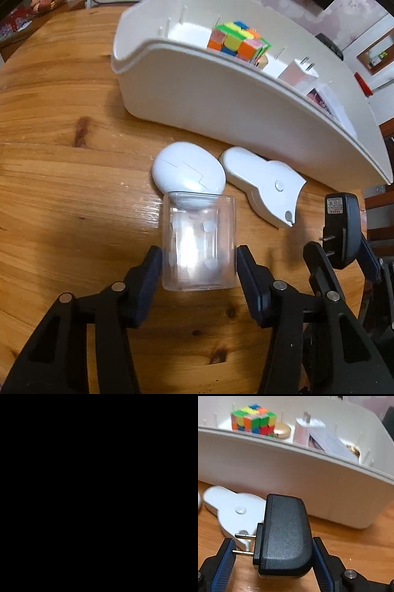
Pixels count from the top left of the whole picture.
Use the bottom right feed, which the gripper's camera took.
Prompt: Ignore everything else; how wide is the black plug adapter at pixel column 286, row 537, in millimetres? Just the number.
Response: 34

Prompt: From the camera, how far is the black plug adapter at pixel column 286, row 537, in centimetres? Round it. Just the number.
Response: 11

